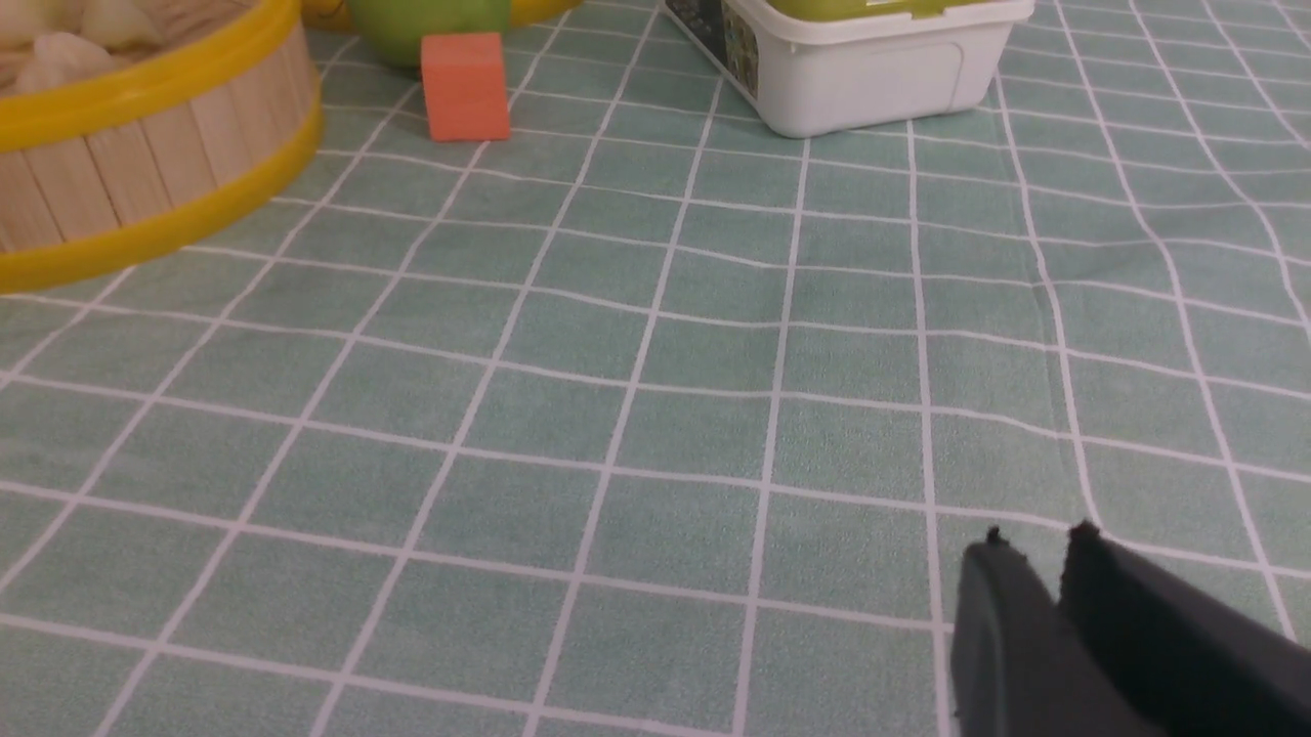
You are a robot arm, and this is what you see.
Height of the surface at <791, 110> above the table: 16 millimetres
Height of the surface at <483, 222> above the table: 0 millimetres
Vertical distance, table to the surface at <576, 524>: 0 millimetres
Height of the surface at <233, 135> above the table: 32 millimetres
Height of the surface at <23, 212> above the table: 31 millimetres
